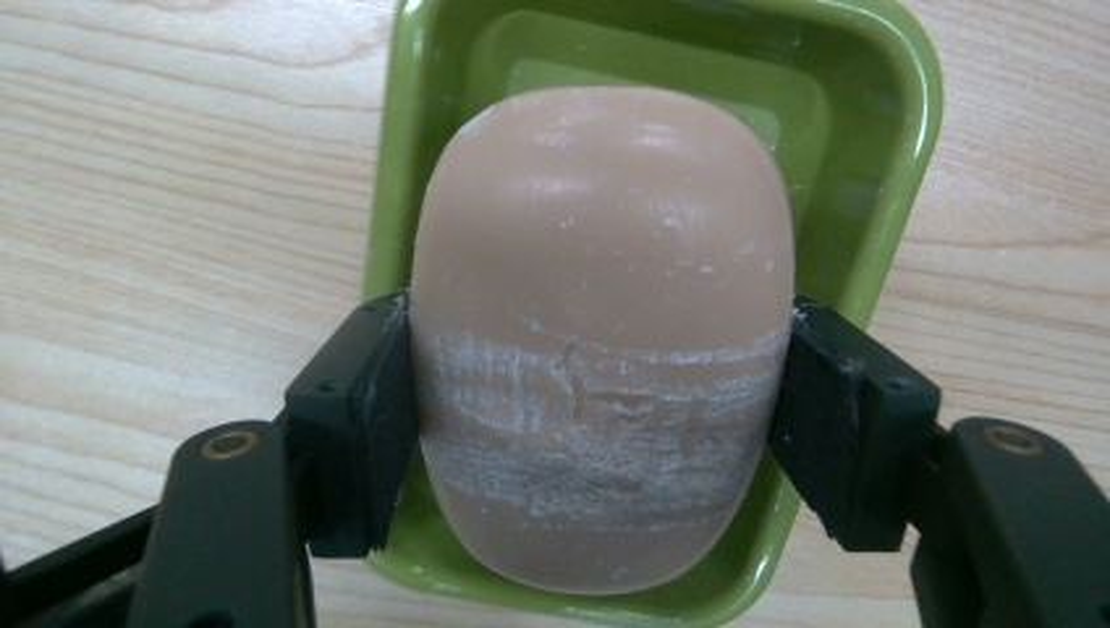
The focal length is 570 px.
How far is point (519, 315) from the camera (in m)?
0.073
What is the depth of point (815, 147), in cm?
11.6
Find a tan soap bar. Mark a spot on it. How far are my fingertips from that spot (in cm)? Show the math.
Where the fingertips would meet: pixel (599, 346), depth ≈ 11.2 cm
Tan soap bar: pixel (603, 262), depth ≈ 6.9 cm
Ahead = object depth - fingertip depth = 6.9 - 11.2 = -4.3 cm
Right of the fingertips ≈ -0.3 cm
Down from the fingertips ≈ -1.3 cm
Straight-line distance = sqrt(ahead^2 + right^2 + down^2) = sqrt((-4.3)^2 + (-0.3)^2 + (-1.3)^2) = 4.5 cm
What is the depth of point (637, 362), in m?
0.073
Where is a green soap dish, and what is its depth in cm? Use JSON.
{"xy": [818, 69], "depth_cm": 10.8}
